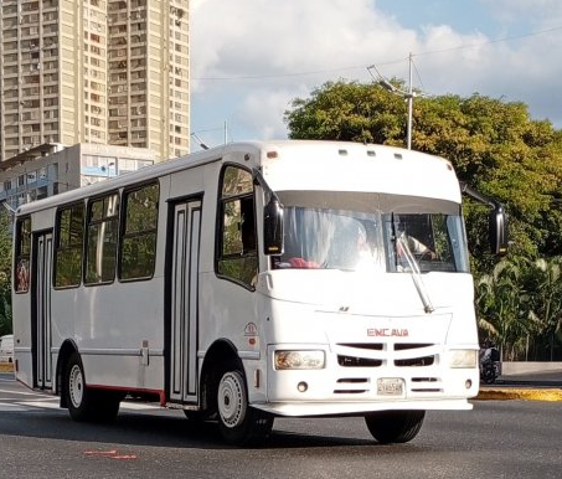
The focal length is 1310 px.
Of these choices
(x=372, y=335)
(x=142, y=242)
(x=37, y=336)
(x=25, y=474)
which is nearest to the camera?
(x=25, y=474)

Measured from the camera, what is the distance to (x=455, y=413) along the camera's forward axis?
19538 mm

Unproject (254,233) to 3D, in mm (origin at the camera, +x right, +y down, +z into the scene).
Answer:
(-260, -56, 13110)

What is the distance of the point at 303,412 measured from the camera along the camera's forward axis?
12.5 m

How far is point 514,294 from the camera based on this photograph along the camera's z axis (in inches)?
2105

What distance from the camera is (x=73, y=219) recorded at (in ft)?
58.9

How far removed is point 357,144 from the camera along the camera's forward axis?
45.6 feet

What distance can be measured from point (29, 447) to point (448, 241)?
192 inches

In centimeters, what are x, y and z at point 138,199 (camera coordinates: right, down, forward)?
(-173, -49, 1594)

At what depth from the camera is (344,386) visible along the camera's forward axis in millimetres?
12603

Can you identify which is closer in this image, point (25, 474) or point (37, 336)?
point (25, 474)

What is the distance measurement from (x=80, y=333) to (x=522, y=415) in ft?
21.4

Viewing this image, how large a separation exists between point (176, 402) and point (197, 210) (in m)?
2.16

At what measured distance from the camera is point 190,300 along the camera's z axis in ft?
47.3

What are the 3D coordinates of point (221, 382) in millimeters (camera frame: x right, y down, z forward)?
(-616, 1483, 13547)

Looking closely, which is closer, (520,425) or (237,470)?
(237,470)

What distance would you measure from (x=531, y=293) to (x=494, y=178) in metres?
5.14

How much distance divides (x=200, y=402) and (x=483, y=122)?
44.1 metres

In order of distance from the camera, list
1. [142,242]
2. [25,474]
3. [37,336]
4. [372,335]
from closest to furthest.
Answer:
[25,474]
[372,335]
[142,242]
[37,336]

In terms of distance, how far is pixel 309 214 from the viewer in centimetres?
1308

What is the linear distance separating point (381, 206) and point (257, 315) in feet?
5.73

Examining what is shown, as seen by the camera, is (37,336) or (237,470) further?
(37,336)

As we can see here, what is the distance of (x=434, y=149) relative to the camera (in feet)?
180
